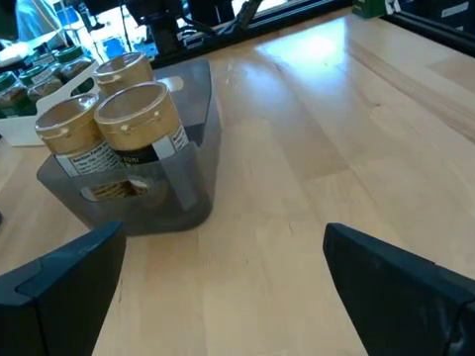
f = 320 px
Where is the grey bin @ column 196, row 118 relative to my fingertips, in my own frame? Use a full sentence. The move that takes the tool tip to the grey bin @ column 196, row 118, in its own frame, is 0.4 in to the left, 0.1 in up and 9.7 in forward.
